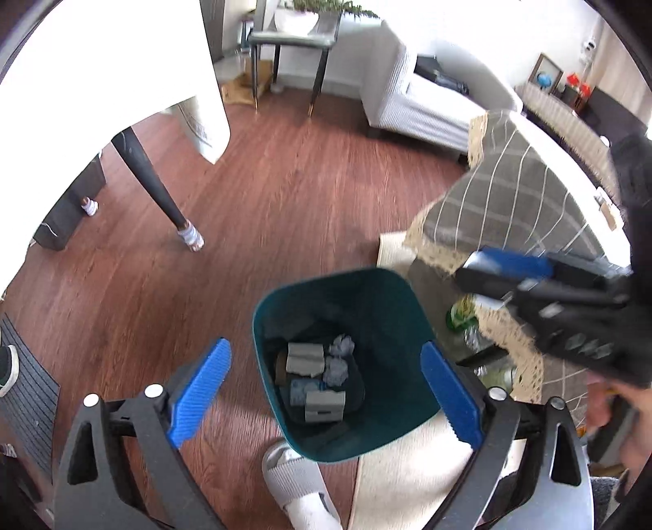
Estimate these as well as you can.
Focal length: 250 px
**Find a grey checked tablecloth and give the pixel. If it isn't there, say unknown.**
<509, 191>

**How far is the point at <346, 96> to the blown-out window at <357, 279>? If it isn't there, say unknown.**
unknown

